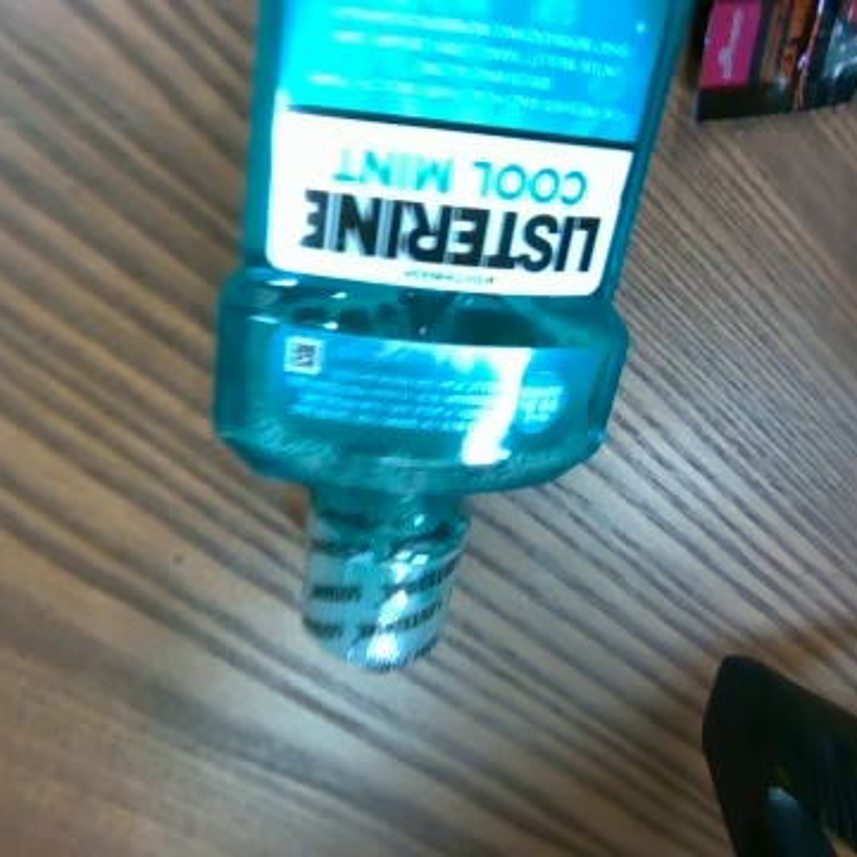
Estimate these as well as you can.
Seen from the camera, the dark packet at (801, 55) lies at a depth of 14.9 cm.
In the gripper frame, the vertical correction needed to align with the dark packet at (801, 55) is 7.2 cm up.
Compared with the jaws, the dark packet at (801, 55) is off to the right.
